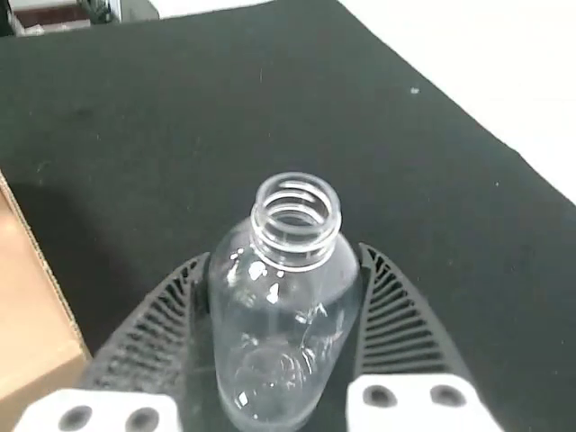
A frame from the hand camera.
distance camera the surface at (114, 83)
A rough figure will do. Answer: 33 cm.
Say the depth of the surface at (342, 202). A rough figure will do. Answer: 30 cm.
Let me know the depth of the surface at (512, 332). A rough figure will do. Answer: 26 cm.
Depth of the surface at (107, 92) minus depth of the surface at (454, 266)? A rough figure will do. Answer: 5 cm.
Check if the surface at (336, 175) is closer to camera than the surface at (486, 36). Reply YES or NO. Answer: YES.
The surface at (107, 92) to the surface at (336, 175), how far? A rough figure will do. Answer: 19 cm.
